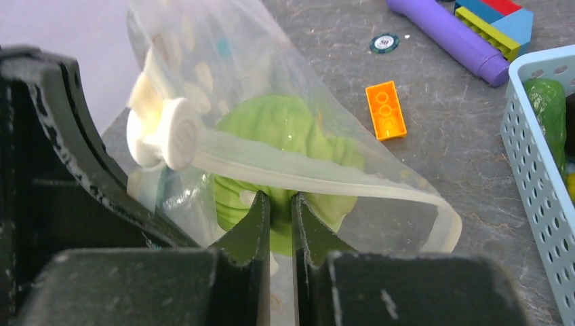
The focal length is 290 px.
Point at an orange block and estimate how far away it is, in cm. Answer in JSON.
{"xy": [390, 128], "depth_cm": 32.2}
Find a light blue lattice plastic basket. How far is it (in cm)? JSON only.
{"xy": [550, 64], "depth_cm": 23.1}
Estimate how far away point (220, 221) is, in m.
0.15
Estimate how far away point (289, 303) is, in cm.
28.1
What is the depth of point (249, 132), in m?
0.13
